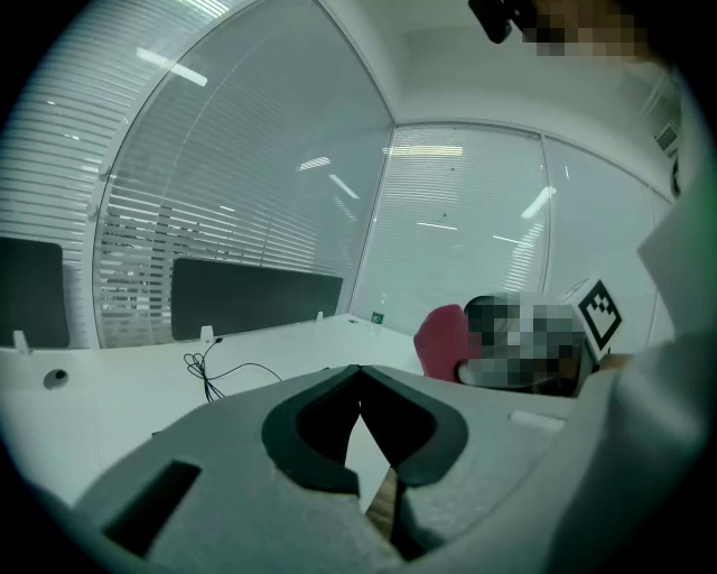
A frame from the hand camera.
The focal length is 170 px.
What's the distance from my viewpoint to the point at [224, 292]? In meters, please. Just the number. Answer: 0.443
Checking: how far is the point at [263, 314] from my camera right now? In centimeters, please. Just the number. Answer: 59.3
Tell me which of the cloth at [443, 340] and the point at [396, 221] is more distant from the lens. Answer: point at [396, 221]
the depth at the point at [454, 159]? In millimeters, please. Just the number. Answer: 939
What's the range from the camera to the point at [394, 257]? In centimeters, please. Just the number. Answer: 111.2
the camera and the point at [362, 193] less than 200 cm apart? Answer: Yep.
